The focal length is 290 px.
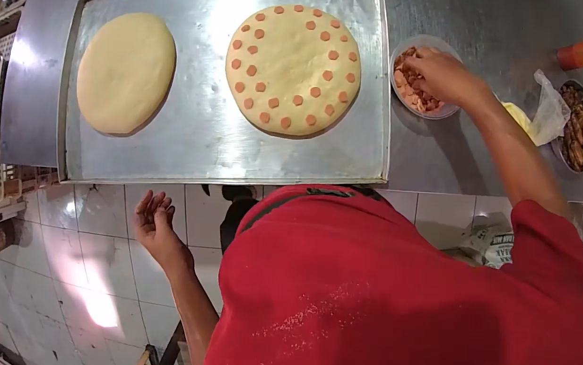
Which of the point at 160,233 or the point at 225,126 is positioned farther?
the point at 225,126

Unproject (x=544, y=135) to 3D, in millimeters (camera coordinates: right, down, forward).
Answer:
(556, -106, 457)

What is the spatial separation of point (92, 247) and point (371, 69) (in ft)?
5.72

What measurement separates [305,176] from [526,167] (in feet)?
1.23

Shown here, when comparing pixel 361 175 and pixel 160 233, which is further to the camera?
pixel 361 175

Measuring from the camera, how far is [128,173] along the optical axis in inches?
20.28

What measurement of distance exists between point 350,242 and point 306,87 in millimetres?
305

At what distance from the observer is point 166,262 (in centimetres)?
42.8

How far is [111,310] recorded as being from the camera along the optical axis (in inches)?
59.67

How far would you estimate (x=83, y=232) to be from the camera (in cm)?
140.6

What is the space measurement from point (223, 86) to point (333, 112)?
21.2 cm

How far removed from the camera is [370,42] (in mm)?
511

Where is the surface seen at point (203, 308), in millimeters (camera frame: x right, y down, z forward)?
(-150, 205, 436)

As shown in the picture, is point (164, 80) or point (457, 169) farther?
point (457, 169)

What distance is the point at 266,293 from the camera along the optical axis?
27.1 cm

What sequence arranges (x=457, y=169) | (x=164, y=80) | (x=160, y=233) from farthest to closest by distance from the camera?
(x=457, y=169), (x=164, y=80), (x=160, y=233)

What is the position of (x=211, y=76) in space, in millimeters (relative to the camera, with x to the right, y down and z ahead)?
(-155, -198, 511)

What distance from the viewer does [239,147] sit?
0.54 metres

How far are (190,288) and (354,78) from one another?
452mm

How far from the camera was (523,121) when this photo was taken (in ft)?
1.65

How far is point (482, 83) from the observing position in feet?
1.19

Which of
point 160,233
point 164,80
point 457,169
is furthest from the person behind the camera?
point 457,169

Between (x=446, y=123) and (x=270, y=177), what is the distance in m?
0.37
